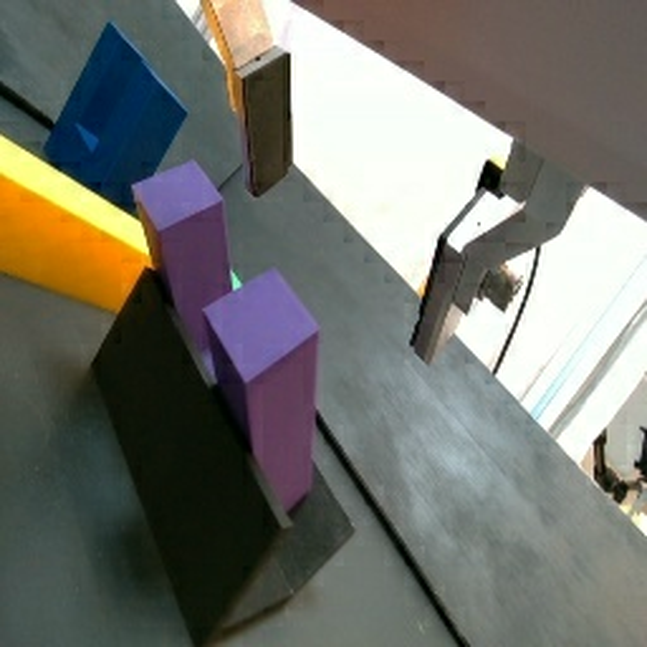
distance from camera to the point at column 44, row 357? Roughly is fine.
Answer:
About 18 cm.
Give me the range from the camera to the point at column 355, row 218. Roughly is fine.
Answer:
About 67 cm.
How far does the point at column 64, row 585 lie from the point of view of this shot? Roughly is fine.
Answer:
About 12 cm.
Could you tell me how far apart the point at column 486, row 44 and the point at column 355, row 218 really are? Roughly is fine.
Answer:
About 62 cm.
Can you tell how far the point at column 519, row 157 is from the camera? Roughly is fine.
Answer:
About 9 cm.
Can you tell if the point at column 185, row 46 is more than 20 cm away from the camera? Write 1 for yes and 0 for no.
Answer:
1
